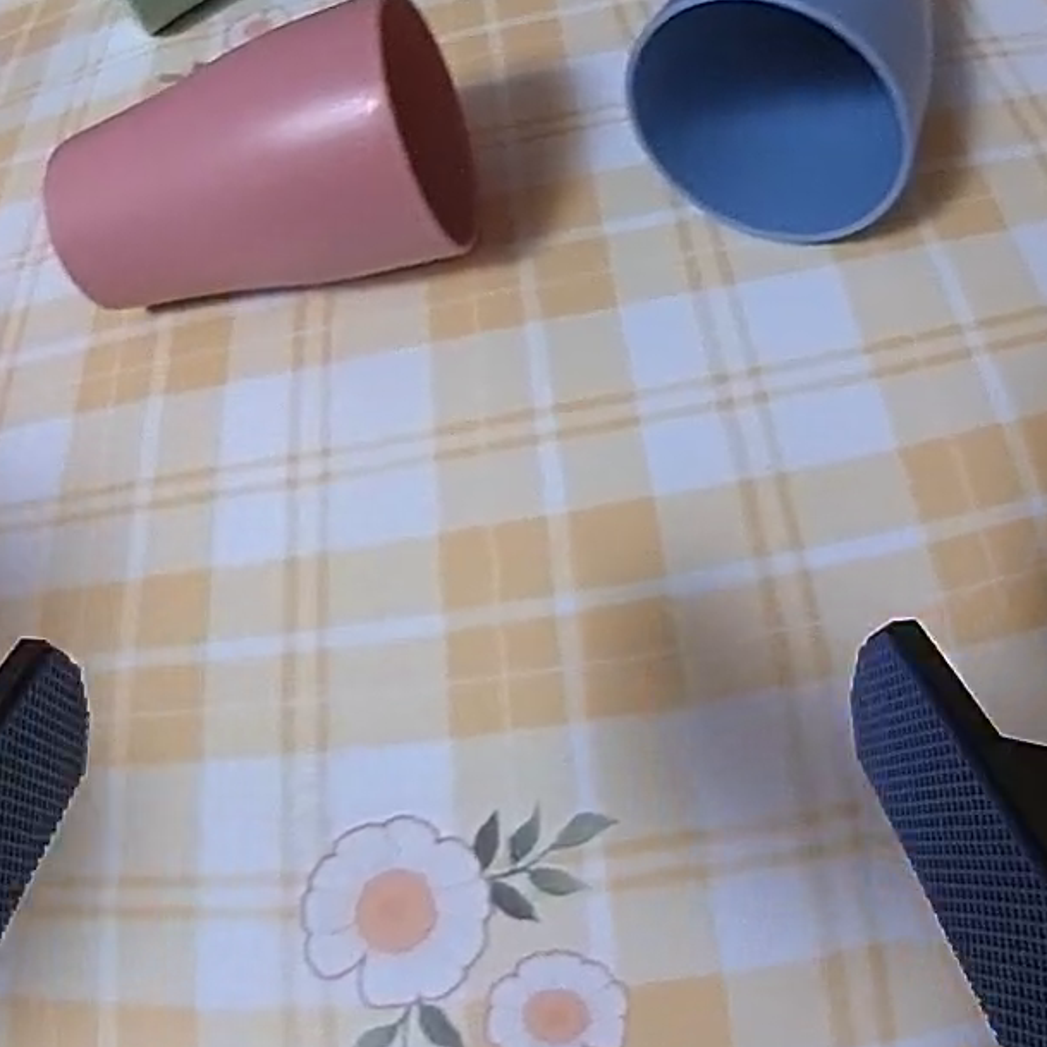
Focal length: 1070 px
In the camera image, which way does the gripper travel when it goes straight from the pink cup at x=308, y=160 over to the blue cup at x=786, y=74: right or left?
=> right
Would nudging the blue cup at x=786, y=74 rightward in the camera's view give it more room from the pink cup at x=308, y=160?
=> yes
